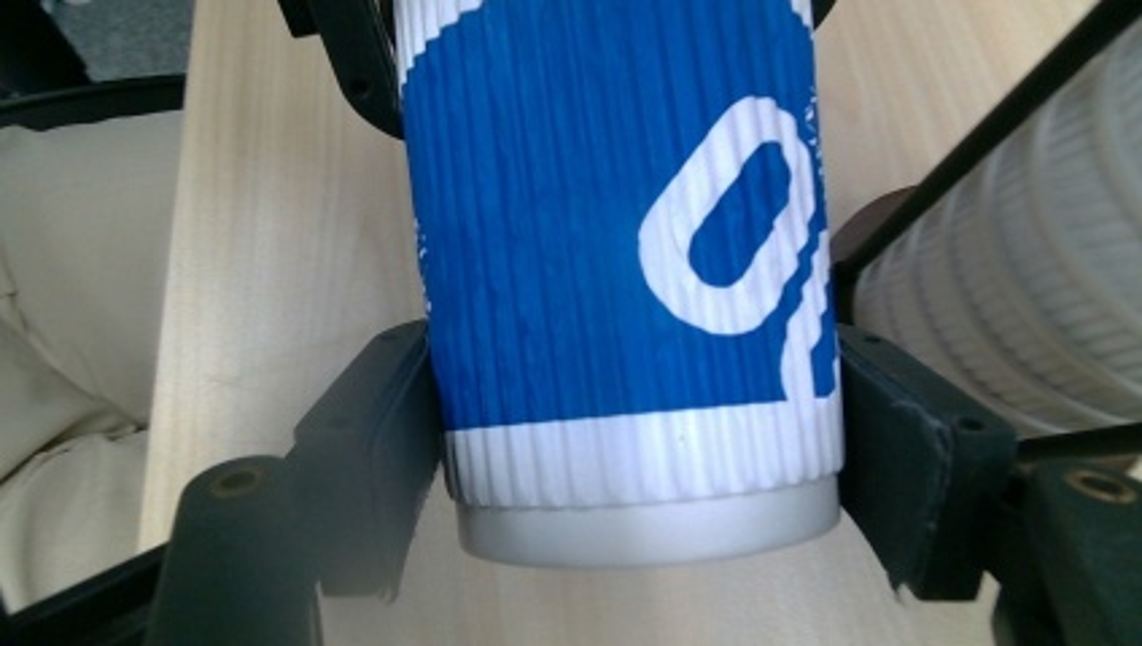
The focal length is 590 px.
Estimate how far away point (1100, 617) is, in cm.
4.7
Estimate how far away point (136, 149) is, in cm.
31.9
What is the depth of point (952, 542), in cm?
6.7
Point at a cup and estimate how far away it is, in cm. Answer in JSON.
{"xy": [612, 117], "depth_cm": 6.3}
